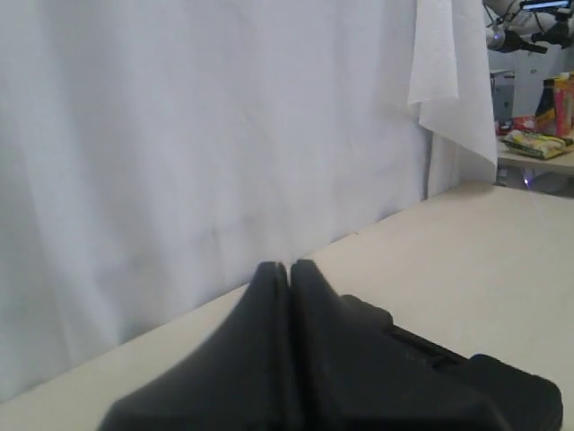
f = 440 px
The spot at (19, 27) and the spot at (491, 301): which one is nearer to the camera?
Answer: The spot at (19, 27)
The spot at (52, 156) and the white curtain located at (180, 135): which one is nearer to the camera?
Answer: The spot at (52, 156)
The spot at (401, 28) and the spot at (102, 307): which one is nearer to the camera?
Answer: The spot at (102, 307)
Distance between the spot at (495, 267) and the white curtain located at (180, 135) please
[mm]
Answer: 537 mm
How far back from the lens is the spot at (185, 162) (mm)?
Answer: 640 mm
